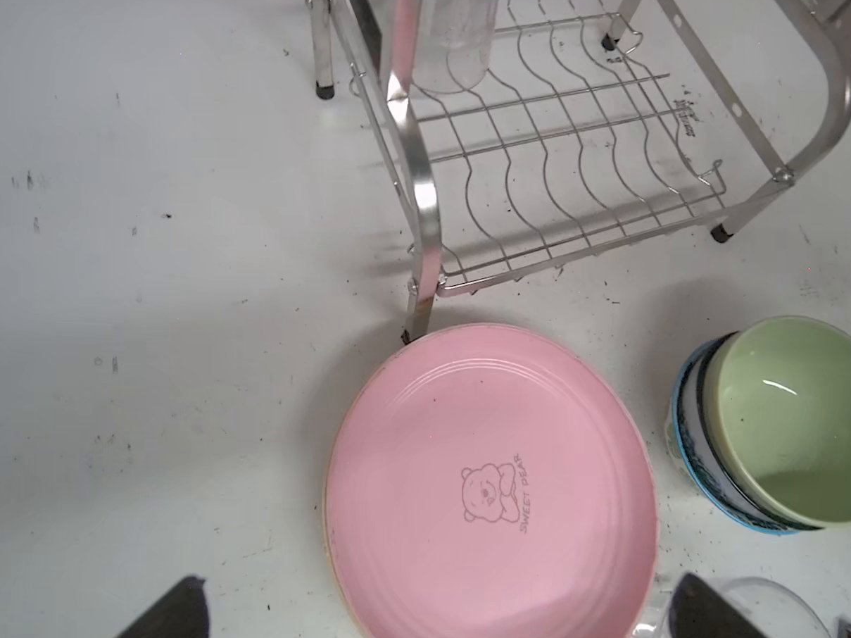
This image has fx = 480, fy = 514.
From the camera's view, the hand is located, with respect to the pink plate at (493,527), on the left.
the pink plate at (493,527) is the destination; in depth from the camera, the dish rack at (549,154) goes closer
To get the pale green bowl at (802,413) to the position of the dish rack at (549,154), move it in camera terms 140 mm left, 203 mm up and 124 mm forward.
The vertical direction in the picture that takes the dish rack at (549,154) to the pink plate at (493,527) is down.
